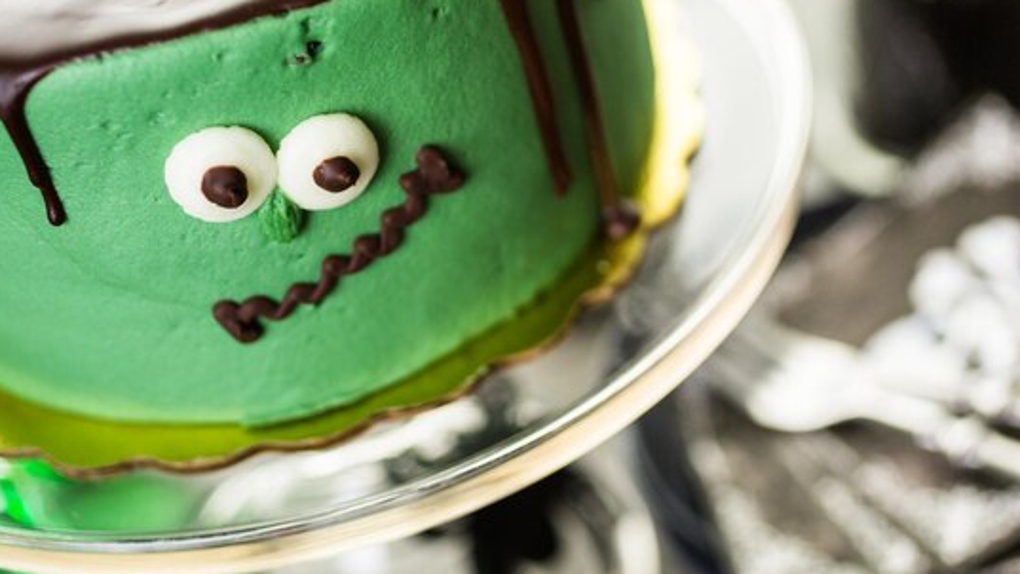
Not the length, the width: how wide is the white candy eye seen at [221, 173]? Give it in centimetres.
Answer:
2.3 cm.
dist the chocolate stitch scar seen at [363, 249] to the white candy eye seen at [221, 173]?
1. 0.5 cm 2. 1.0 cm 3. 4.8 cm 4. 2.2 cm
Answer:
3. 4.8 cm
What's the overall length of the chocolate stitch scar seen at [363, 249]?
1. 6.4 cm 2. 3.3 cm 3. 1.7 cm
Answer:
1. 6.4 cm
